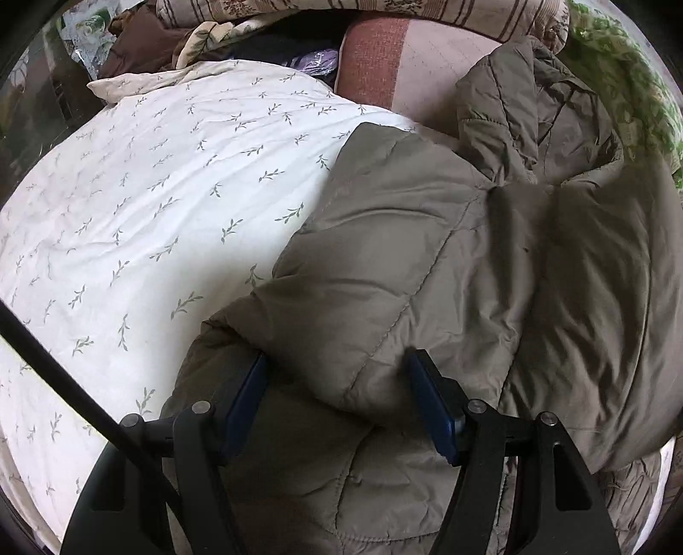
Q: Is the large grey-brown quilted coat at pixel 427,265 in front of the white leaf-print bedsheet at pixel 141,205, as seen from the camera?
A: yes
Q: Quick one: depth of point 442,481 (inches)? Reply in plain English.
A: In camera coordinates, point 442,481 has a depth of 3.8 inches.
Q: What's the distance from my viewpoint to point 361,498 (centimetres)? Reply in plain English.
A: From the lens, point 361,498 is about 9.1 centimetres away.
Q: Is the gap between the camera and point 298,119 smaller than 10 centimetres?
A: no
